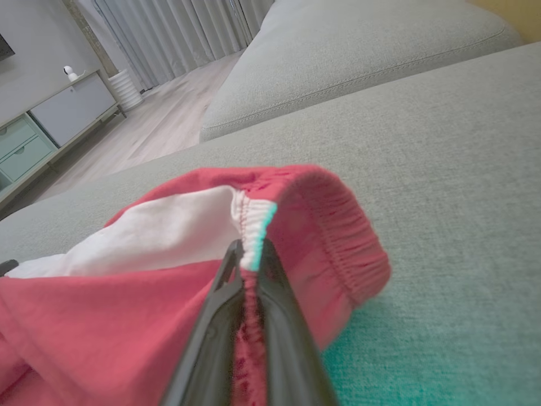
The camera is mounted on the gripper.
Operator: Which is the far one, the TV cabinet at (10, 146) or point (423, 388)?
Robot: the TV cabinet at (10, 146)
